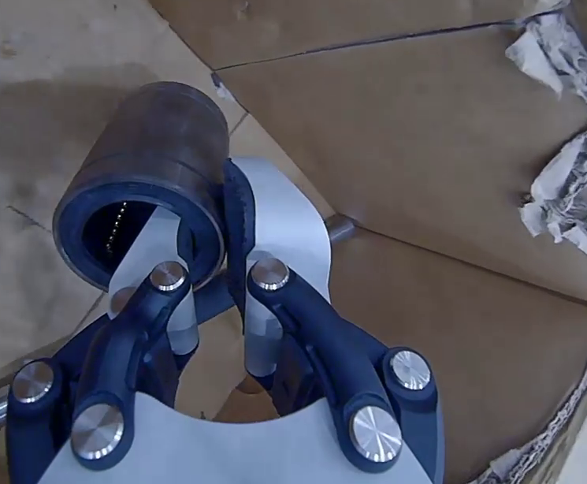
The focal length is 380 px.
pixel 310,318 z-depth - 3.3 inches.
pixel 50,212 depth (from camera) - 6.1 inches.
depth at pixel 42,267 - 6.3 inches.
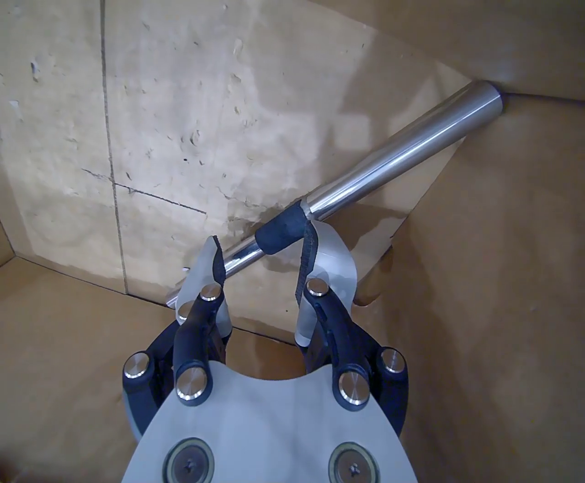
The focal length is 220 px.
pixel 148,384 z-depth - 2.7 inches.
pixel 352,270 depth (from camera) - 3.8 inches.
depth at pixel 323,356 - 3.0 inches.
